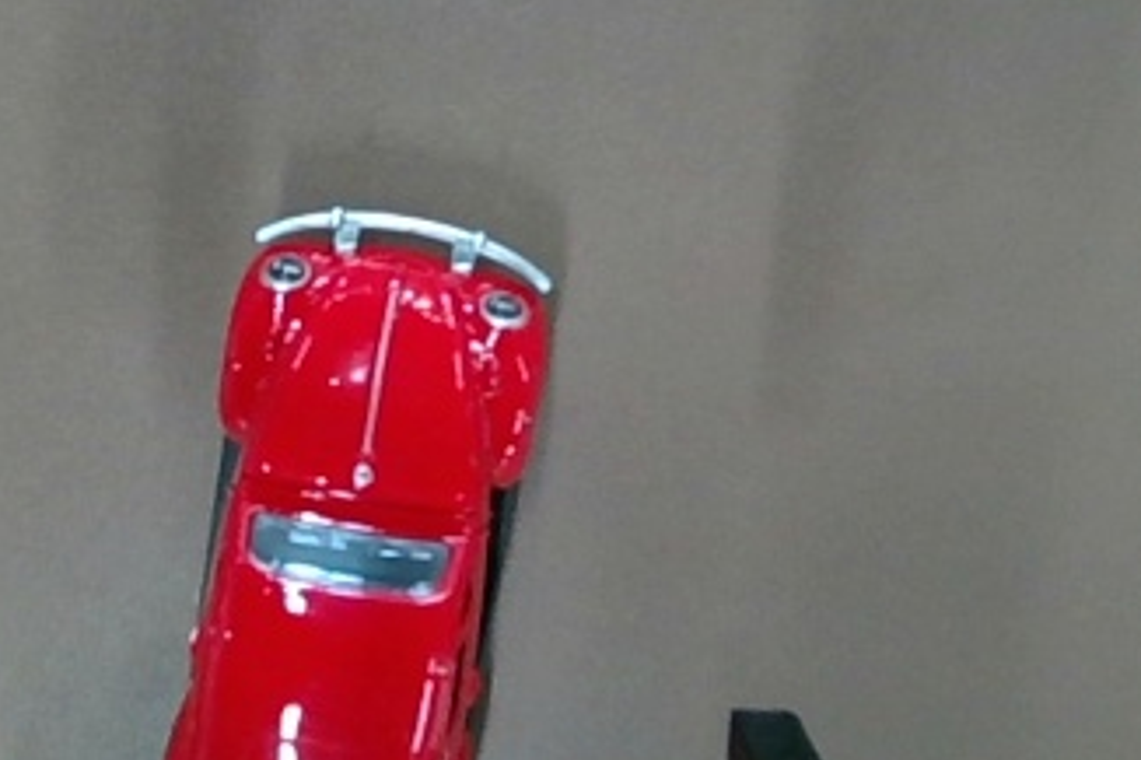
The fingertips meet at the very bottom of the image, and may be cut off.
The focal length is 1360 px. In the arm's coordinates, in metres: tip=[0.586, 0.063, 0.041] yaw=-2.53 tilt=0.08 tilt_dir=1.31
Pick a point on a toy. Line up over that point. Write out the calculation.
Toy: at (351, 586)
Spot straight below the gripper: (347, 694)
Gap right in the image ≈ 0.000 m
Gap up in the image ≈ 0.014 m
Image right, in the arm's axes = (cos(yaw), sin(yaw)) = (cos(-2.53), sin(-2.53)) = (-0.819, -0.574)
Image up, in the arm's axes = (-sin(yaw), cos(yaw)) = (0.574, -0.819)
Move = gap right × image right + gap up × image up = 0.000 × (-0.819, -0.574) + 0.014 × (0.574, -0.819) = (0.008, -0.011) m
Target = tip + move = (0.586, 0.063) + (0.008, -0.011) = (0.594, 0.052) m
Length of the move = √(0.008² + (-0.011)²) = 0.014 m
Lined up already (within 0.02 m)? 0.014 < 0.02, so yes
